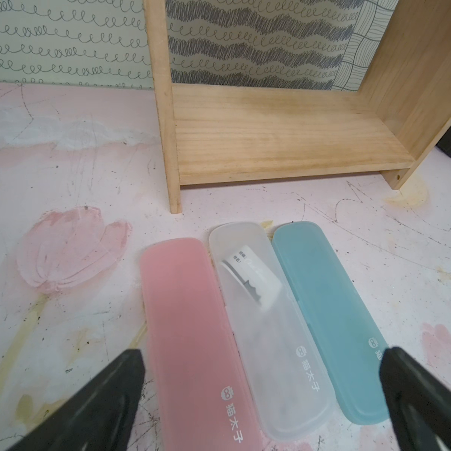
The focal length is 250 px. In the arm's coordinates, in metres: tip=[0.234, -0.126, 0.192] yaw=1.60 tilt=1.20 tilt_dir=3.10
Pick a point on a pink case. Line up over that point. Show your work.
Pink case: at (208, 415)
Going straight down, the gripper lands at: (231, 414)
Error right in the picture ≈ -0.019 m
Error up in the picture ≈ 0.000 m
Picture right, in the arm's axes = (cos(yaw), sin(yaw)) = (cos(1.60), sin(1.60)) = (-0.029, 1.000)
Picture up, in the arm's axes = (-sin(yaw), cos(yaw)) = (-1.000, -0.029)
Move = error right · picture right + error up · picture up = -0.019 · (-0.029, 1.000) + 0.000 · (-1.000, -0.029) = (0.001, -0.019) m
New position = tip + move = (0.234, -0.126) + (0.001, -0.019) = (0.235, -0.145) m
Distance to move = √(0.001² + (-0.019)²) = 0.019 m
Already lined up (within 0.02 m)? 0.019 < 0.02, so yes
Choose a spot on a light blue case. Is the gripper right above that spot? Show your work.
Light blue case: at (350, 342)
Going straight down, the gripper lands at: (231, 414)
Error right in the picture ≈ 0.121 m
Error up in the picture ≈ 0.059 m
Picture right, in the arm's axes = (cos(yaw), sin(yaw)) = (cos(1.60), sin(1.60)) = (-0.029, 1.000)
Picture up, in the arm's axes = (-sin(yaw), cos(yaw)) = (-1.000, -0.029)
Move = error right · picture right + error up · picture up = 0.121 · (-0.029, 1.000) + 0.059 · (-1.000, -0.029) = (-0.063, 0.119) m
New position = tip + move = (0.234, -0.126) + (-0.063, 0.119) = (0.171, -0.007) m
Distance to move = √((-0.063)² + 0.119²) = 0.135 m
Lined up (within 0.02 m)? 0.135 ≥ 0.02, so no
